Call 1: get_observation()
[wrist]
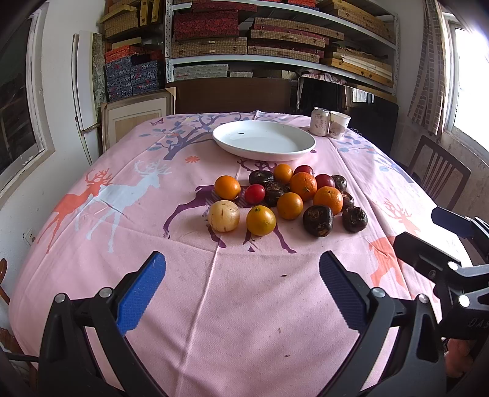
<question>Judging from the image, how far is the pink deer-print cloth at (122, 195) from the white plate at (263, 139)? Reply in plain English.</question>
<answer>roughly 36.9 centimetres</answer>
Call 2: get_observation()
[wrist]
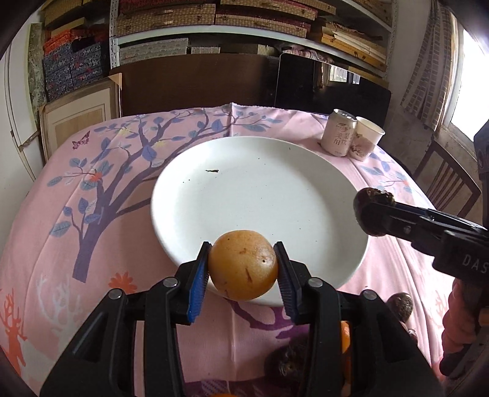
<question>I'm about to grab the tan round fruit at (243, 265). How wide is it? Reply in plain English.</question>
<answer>About 3.8 centimetres.</answer>
